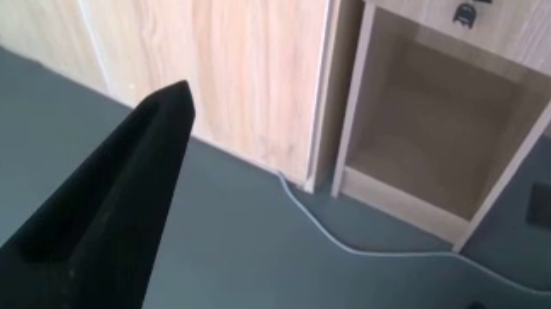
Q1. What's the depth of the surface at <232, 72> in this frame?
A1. Approx. 90 cm

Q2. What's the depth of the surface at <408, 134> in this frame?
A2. Approx. 106 cm

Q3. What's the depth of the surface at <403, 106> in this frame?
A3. Approx. 110 cm

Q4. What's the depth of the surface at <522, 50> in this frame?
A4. Approx. 62 cm

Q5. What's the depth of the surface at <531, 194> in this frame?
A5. Approx. 112 cm

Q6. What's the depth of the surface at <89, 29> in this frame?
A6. Approx. 100 cm

